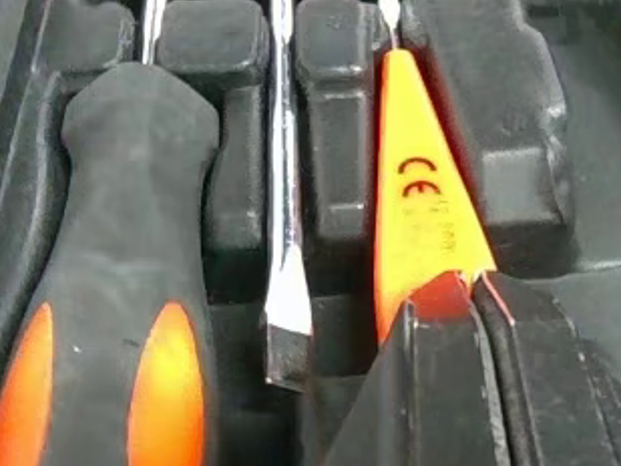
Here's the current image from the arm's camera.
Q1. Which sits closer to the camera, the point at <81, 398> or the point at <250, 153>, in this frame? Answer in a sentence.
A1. The point at <81, 398> is closer.

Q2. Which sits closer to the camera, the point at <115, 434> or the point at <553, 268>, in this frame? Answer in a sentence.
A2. The point at <115, 434> is closer.

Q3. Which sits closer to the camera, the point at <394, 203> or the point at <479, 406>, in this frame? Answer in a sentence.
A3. The point at <479, 406> is closer.

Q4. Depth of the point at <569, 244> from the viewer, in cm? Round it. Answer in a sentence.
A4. I'd estimate 12 cm.

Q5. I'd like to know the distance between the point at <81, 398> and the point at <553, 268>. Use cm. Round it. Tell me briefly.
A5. Roughly 7 cm.

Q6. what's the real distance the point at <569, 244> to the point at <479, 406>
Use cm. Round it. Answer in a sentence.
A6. I get 5 cm.

